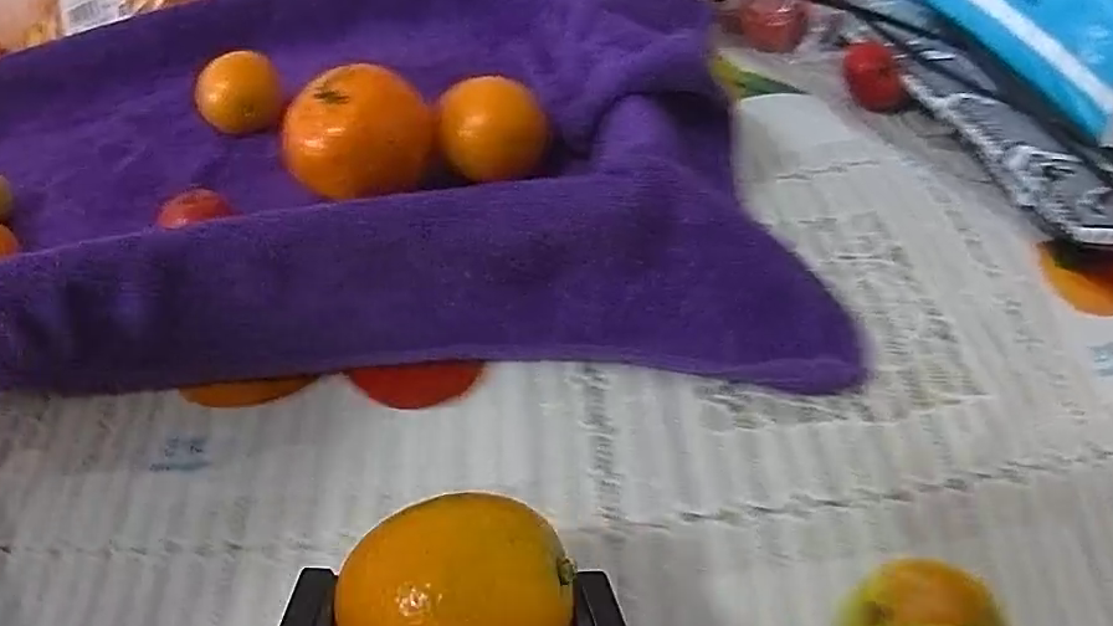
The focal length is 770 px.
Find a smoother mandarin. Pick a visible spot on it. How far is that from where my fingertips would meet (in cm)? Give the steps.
Where the fingertips would meet: pixel (460, 607), depth ≈ 12.9 cm
Smoother mandarin: pixel (455, 600), depth ≈ 9.9 cm
Ahead = object depth - fingertip depth = 9.9 - 12.9 = -3.0 cm
Right of the fingertips ≈ -0.1 cm
Down from the fingertips ≈ -1.0 cm
Straight-line distance = √(ahead² + right² + down²) = √((-3.0)² + (-0.1)² + (-1.0)²) = 3.2 cm
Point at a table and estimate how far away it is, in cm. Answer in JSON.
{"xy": [875, 424], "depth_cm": 15.5}
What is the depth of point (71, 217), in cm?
25.2
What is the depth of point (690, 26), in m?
0.269
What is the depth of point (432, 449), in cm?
16.7
